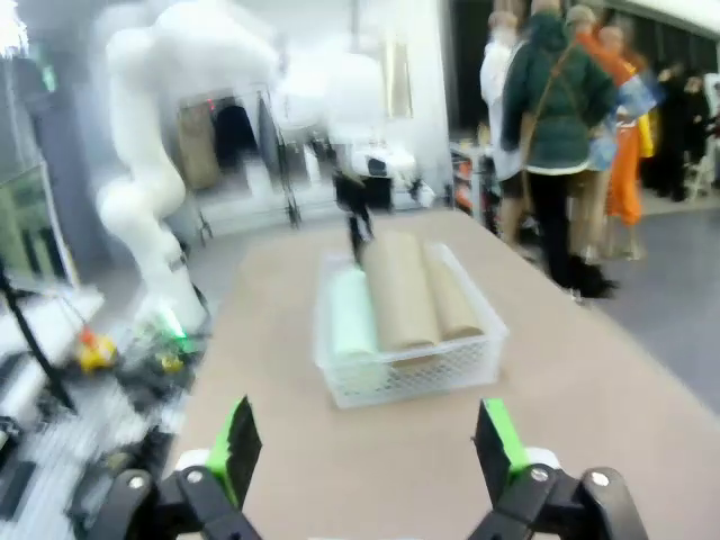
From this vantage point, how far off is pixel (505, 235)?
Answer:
Pixel (505, 235) sits about 2533 mm away.
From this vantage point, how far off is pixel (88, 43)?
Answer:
Pixel (88, 43) sits about 2782 mm away.
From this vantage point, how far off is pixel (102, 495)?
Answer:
Pixel (102, 495) sits about 464 mm away.
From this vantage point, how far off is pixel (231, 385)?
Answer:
Pixel (231, 385) sits about 526 mm away.
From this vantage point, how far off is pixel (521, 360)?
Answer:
Pixel (521, 360) sits about 488 mm away.
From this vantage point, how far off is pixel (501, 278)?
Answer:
Pixel (501, 278) sits about 699 mm away.
